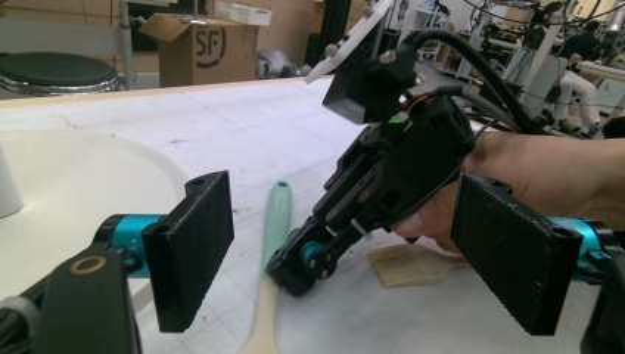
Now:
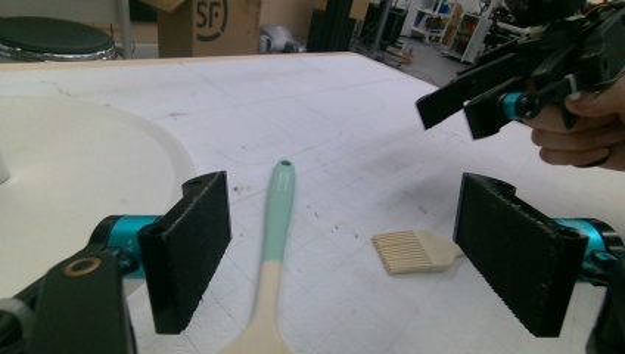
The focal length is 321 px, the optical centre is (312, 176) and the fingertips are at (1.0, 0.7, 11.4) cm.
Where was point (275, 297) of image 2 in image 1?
[273, 312]
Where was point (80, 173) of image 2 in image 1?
[88, 200]
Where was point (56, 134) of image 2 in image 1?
[65, 165]
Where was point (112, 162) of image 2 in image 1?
[118, 189]
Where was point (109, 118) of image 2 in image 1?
[114, 147]
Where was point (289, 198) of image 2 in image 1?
[286, 217]
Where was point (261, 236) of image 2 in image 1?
[260, 255]
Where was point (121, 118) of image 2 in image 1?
[125, 147]
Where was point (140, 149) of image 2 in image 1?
[144, 176]
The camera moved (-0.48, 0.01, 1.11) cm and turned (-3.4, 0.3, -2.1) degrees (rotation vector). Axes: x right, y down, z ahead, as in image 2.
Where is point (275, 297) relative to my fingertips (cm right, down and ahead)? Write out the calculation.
Match in image 1: (273, 312)
Lens distortion: small
With the camera's turn undone = (273, 312) rotated by (3.4, -0.3, 2.1) degrees = (268, 289)
Disparity in y = 289 - 297 = -8 px, too small to triangulate
Depth by eye ≈ 16.3 cm
Right of the camera = (x - centre x) * depth / focal length = (275 - 312) * 16.3 / 321 = -1.9 cm
Down from the camera = (y - centre y) * depth / focal length = (297 - 176) * 16.3 / 321 = 6.1 cm
Offset = (right, down, depth) - fingertips = (-1.9, 6.1, 16.3) - (1.0, 0.7, 11.4) = (-2.9, 5.4, 4.9) cm
Between the fingers? no
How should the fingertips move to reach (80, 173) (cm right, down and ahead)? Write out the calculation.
Match in image 1: (88, 200)
Lens distortion: small
With the camera's turn undone = (88, 200) rotated by (3.4, -0.3, 2.1) degrees = (86, 173)
Disparity in x = 86 - 80 = 6 px, too small to triangulate
Depth by eye ≈ 18.8 cm
Right of the camera ≈ -13.8 cm
Down from the camera ≈ -0.2 cm
Offset = (right, down, depth) - fingertips = (-13.8, -0.2, 18.8) - (1.0, 0.7, 11.4) = (-14.8, -0.9, 7.4) cm
Between the fingers? no
